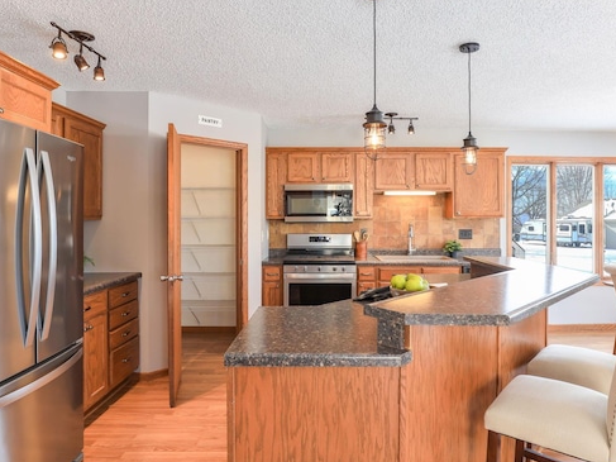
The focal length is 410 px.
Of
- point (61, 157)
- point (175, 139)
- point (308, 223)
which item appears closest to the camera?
point (61, 157)

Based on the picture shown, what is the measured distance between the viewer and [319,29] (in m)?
2.31

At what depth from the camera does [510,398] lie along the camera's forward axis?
161 centimetres

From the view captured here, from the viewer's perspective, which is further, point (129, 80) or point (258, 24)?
point (129, 80)

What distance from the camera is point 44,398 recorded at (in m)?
1.97

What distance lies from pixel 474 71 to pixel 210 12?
195cm

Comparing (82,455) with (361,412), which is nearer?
(361,412)

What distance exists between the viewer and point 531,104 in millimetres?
3865

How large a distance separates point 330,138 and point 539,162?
260 cm

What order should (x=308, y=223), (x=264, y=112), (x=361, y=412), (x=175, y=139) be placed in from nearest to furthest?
1. (x=361, y=412)
2. (x=175, y=139)
3. (x=264, y=112)
4. (x=308, y=223)

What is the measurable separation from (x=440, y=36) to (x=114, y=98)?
2634 millimetres

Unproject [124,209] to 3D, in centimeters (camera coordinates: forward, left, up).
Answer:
(348, 157, 19)

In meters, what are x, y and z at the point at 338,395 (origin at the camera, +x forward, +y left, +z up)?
(1.45, -0.10, -0.57)

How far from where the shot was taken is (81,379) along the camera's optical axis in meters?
2.32

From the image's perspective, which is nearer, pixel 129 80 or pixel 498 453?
pixel 498 453

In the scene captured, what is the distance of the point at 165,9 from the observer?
209 cm

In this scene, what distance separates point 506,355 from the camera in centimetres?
198

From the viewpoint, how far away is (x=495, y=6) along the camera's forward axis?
207cm

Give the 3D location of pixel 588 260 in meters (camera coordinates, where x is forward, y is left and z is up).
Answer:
(5.25, -3.50, -0.36)

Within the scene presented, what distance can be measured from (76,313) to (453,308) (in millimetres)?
1915

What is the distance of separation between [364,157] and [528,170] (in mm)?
2134

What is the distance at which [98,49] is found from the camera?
8.48ft

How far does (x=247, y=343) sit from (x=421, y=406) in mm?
673
